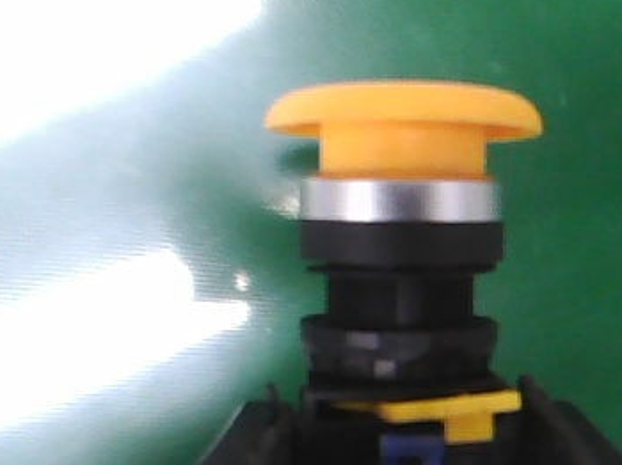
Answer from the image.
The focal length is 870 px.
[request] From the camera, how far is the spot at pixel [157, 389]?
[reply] Looks like 6.5 in.
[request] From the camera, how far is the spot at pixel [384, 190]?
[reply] Looks like 4.3 in.
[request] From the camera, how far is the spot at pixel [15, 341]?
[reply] Looks like 6.5 in.
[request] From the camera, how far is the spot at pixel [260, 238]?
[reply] Looks like 6.4 in.
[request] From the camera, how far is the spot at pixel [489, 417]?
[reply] Looks like 4.3 in.
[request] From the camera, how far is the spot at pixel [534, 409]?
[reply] Looks like 4.4 in.
